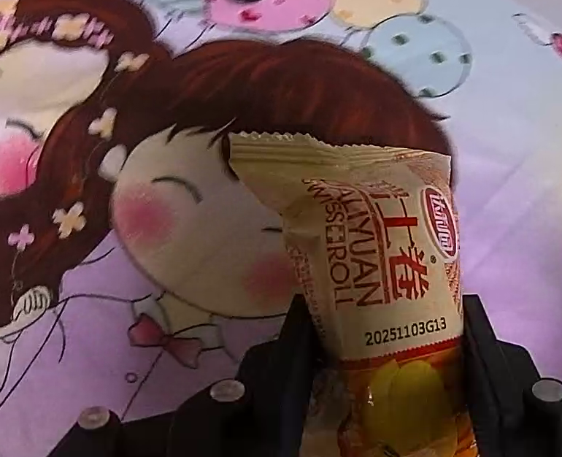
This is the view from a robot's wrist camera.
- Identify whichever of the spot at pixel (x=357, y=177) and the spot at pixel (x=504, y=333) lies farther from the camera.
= spot at pixel (x=504, y=333)
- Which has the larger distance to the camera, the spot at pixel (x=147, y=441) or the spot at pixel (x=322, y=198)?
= spot at pixel (x=322, y=198)
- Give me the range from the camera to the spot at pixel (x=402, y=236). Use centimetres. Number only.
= 9.5
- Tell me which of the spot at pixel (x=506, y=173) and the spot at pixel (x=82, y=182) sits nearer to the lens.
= spot at pixel (x=82, y=182)
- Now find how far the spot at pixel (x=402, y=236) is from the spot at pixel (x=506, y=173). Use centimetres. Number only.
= 13.6
